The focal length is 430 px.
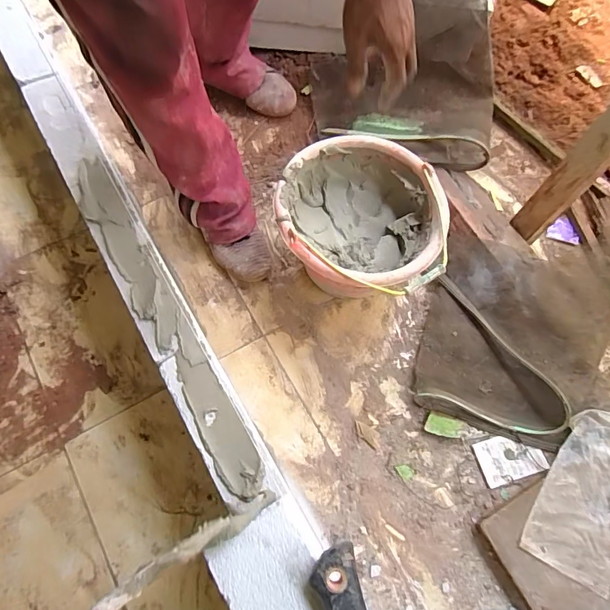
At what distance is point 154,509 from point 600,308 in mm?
929

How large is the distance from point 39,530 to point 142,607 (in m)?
0.216

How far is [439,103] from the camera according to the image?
104.4 cm

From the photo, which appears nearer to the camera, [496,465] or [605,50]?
[496,465]

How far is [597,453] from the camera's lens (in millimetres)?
713

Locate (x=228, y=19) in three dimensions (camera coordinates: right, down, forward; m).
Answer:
(-0.129, -0.482, 0.744)

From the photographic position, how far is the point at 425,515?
71.8cm

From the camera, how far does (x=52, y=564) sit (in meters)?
0.685

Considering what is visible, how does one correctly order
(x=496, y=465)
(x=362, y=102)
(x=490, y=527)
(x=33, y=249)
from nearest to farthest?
(x=490, y=527), (x=496, y=465), (x=33, y=249), (x=362, y=102)

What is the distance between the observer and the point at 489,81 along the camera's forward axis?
103.6 cm

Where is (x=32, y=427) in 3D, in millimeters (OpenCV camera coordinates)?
(-489, 220, 773)

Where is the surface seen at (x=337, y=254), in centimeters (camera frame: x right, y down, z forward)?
(6.0, -9.0, 77.5)

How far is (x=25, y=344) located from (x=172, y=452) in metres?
0.361

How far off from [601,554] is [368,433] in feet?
1.360

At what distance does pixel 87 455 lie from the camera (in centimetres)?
75.0

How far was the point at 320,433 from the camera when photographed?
0.769 metres

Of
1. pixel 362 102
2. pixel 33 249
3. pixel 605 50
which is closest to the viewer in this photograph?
pixel 33 249

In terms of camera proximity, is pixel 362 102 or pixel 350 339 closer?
pixel 350 339

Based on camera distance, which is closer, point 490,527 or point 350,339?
point 490,527

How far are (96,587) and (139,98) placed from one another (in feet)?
2.442

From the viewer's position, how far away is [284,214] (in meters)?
0.723

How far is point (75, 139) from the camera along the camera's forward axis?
0.761 meters

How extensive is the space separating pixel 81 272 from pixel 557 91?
1.307 meters
